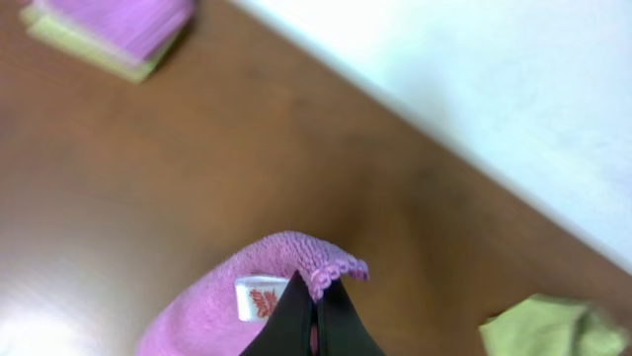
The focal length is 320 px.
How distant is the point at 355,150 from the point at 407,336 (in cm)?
29.5

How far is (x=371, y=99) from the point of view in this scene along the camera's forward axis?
568 mm

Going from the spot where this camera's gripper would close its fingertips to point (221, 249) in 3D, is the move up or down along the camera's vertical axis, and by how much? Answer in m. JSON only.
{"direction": "down", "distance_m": 0.064}

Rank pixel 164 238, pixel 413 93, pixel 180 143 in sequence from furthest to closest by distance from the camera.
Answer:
pixel 413 93, pixel 180 143, pixel 164 238

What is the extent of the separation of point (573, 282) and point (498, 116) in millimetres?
347

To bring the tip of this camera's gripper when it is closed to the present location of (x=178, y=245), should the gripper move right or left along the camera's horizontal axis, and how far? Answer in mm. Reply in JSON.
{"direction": "left", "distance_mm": 178}

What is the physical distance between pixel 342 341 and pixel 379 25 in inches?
20.69

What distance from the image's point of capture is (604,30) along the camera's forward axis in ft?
1.238

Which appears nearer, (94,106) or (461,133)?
(94,106)

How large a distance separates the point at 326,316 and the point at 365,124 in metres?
0.507

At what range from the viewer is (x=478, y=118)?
1.803 feet

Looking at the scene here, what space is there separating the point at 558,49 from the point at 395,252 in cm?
35.5

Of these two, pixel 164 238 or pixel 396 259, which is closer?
pixel 164 238

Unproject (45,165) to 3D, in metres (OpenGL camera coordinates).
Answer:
(-0.340, 0.014, -0.403)

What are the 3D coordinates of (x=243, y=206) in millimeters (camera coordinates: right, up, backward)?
(-100, -42, -459)

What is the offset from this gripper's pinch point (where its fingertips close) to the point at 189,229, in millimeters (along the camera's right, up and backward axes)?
(-167, -37, -336)

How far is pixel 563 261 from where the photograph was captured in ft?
1.942

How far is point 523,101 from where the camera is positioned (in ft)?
1.607

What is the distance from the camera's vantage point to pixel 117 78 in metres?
0.455

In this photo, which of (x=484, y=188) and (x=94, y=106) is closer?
(x=94, y=106)

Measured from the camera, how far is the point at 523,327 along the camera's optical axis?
0.519 metres

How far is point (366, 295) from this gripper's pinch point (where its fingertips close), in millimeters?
412

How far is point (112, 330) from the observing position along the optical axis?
14.87 inches

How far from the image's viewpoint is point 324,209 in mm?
491

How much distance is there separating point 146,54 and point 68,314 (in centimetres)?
33.6

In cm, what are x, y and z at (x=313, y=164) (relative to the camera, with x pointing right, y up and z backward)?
(0.1, 1.9, -50.5)

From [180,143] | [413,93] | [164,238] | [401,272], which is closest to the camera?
[164,238]
